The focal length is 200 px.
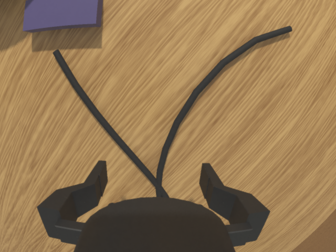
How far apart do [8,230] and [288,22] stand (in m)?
0.520

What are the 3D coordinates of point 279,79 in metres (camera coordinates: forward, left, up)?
(0.187, -0.123, 0.051)

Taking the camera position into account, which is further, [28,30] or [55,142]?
[55,142]

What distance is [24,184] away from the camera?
0.666 feet

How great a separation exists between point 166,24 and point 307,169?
0.873 ft

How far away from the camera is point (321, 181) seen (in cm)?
24.5

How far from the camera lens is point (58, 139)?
7.40 inches

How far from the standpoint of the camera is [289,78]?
18.7 centimetres

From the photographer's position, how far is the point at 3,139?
0.181 metres

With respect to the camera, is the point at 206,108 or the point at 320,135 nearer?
the point at 206,108

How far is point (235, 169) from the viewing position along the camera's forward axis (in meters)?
0.217

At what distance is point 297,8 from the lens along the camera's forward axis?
0.532ft

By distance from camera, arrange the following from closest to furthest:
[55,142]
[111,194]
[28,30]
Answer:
[28,30], [55,142], [111,194]

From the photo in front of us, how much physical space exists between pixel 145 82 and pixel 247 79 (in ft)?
0.334

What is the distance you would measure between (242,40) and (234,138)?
103 millimetres

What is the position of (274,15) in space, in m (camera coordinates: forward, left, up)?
(0.164, -0.115, 0.116)
